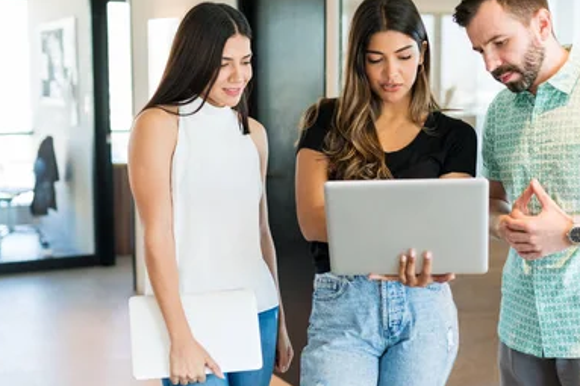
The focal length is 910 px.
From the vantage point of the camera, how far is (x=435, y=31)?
10.0 ft

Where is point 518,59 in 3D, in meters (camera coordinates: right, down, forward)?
(0.47, -0.27, 1.86)

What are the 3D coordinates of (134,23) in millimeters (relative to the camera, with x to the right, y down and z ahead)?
(-1085, -1181, 6460)

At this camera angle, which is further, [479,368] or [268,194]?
[268,194]

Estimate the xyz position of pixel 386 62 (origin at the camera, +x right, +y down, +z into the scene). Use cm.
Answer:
(20, -27, 187)

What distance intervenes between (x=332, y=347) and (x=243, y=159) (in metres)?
0.48

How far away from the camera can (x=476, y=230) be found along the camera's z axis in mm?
1711

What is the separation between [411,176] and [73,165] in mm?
6180

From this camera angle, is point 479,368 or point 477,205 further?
point 479,368

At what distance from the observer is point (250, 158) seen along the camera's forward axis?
6.82ft

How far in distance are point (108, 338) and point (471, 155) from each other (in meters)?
3.90

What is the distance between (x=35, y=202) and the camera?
301 inches

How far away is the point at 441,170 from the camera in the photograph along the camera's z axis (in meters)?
1.89

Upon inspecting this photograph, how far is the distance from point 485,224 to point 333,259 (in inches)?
11.6

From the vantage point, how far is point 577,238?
1.72 metres

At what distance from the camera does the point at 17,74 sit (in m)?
7.62

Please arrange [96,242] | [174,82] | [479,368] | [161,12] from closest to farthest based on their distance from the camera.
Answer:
[174,82]
[479,368]
[161,12]
[96,242]

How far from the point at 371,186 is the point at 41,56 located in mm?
6449

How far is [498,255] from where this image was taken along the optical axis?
9.27ft

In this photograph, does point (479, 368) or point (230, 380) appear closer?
point (230, 380)

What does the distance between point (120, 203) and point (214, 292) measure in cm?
621

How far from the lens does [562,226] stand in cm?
172

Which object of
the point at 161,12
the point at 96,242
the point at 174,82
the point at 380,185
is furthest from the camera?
the point at 96,242
